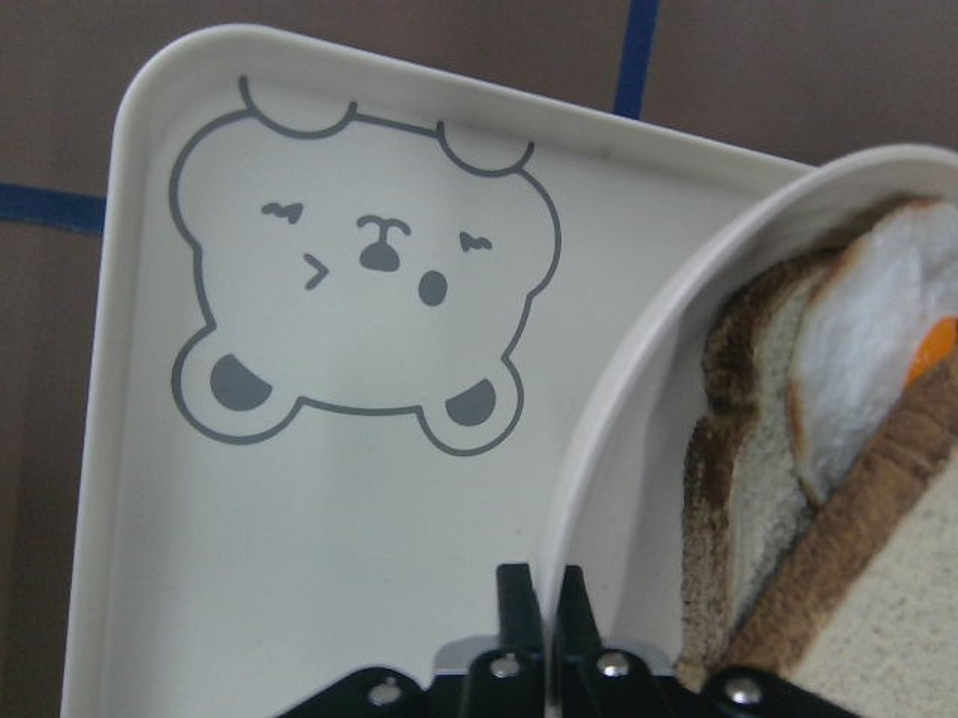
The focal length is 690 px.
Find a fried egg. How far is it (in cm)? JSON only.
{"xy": [879, 320], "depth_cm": 16.2}
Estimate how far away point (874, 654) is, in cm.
16.6
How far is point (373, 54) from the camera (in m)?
0.20
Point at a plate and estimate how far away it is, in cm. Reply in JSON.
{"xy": [380, 268], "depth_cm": 20.8}
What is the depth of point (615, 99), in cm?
22.8
